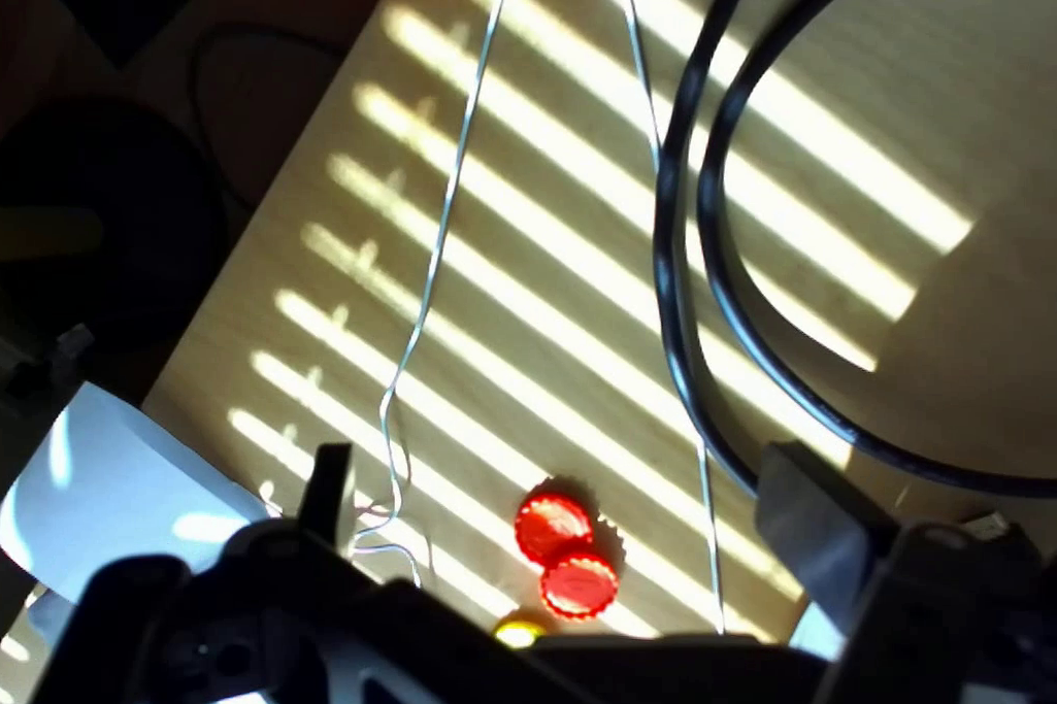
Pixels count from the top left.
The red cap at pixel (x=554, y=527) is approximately 0.03 metres in width.
